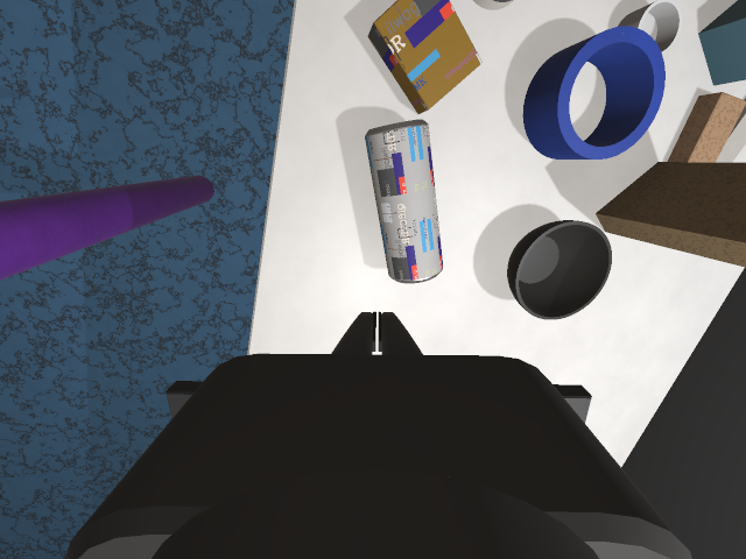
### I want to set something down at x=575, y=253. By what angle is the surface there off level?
~56 degrees

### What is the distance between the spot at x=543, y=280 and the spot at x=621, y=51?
~215 mm

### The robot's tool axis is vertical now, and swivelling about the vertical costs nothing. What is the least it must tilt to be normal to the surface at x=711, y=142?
~0 degrees

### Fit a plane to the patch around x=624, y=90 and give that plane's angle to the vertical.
~0 degrees

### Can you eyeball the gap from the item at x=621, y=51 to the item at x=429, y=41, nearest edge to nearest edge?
~62 mm

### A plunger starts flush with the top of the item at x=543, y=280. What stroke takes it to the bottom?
~45 mm

